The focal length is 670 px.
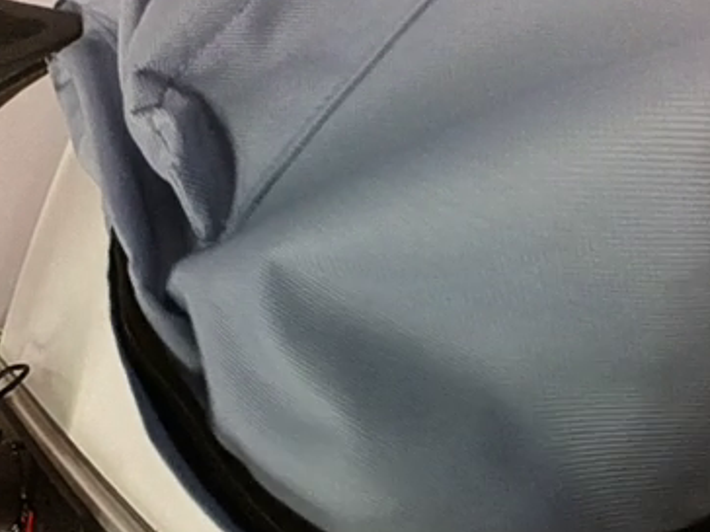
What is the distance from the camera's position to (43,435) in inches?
16.92

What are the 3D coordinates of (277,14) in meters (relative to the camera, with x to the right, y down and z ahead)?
(-0.030, -0.094, 0.240)

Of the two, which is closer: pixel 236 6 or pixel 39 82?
pixel 236 6

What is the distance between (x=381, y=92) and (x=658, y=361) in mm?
124

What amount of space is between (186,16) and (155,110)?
0.04 meters

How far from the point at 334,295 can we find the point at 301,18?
10.9cm

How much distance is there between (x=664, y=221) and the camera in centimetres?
14.3

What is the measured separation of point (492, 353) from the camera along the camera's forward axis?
17.0cm

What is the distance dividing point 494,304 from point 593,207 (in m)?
0.04

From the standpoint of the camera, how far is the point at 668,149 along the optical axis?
0.467 feet

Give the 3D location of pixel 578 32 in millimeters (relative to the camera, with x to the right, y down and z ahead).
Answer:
(62, -68, 178)

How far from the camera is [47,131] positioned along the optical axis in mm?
551

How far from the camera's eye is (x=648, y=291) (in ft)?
0.48

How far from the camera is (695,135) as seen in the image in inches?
5.47

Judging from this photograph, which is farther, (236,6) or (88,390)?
(88,390)

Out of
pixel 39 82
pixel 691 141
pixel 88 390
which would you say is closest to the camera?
pixel 691 141

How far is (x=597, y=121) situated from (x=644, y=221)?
2.8cm

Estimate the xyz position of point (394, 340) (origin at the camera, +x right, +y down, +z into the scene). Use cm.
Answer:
(1.1, 2.0, 18.4)

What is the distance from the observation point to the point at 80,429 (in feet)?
1.37

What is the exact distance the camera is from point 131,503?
36.4 cm

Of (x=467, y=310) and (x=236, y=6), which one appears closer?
(x=467, y=310)

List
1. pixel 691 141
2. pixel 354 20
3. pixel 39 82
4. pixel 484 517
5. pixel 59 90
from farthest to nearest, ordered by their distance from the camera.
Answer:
pixel 39 82 → pixel 59 90 → pixel 354 20 → pixel 484 517 → pixel 691 141
